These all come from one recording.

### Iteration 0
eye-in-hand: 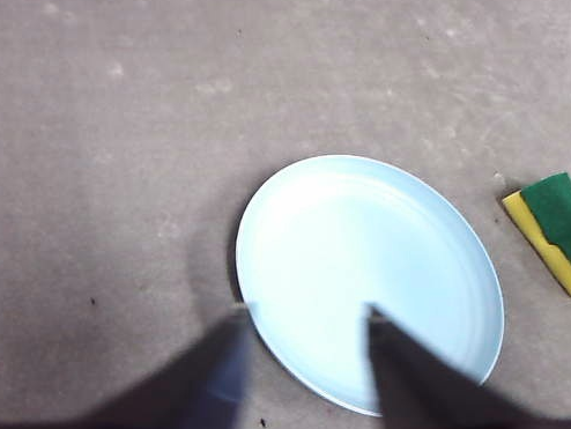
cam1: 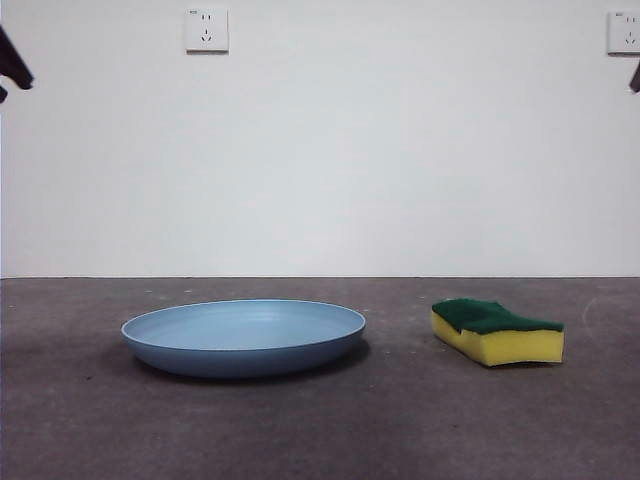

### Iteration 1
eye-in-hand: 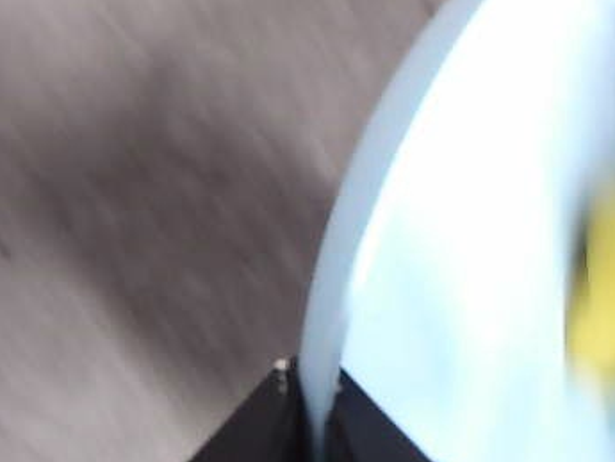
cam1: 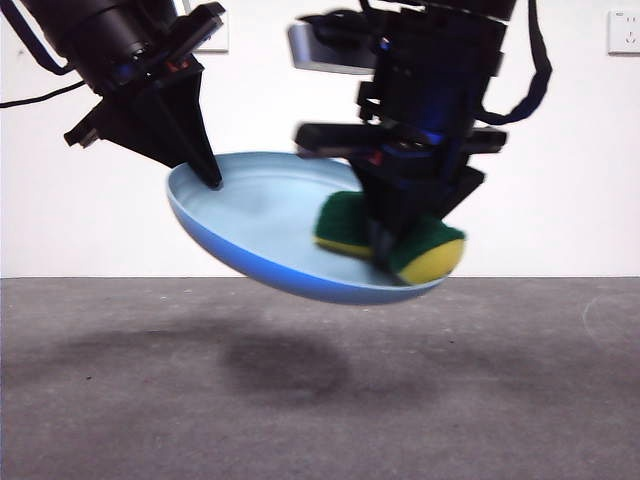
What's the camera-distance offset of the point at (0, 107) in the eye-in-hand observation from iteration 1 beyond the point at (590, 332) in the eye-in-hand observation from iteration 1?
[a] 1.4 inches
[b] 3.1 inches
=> [b] 3.1 inches
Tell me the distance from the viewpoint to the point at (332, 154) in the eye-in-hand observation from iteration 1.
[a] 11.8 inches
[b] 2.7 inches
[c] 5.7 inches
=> [a] 11.8 inches
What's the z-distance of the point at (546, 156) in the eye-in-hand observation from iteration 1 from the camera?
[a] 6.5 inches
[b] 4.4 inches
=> [a] 6.5 inches
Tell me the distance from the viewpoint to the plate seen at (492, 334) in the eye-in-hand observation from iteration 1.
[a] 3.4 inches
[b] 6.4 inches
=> [b] 6.4 inches
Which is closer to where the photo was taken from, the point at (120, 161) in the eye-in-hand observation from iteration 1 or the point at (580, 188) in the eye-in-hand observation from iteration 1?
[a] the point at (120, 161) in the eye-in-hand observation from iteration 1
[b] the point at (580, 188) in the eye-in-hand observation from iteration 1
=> [b] the point at (580, 188) in the eye-in-hand observation from iteration 1
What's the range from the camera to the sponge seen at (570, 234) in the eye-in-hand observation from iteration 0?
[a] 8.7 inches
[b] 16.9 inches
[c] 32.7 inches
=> [b] 16.9 inches
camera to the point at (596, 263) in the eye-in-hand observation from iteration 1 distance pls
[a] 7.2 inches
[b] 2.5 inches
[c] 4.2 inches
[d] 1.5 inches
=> [a] 7.2 inches
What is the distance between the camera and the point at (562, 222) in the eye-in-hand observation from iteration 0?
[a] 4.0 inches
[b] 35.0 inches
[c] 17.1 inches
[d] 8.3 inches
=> [c] 17.1 inches
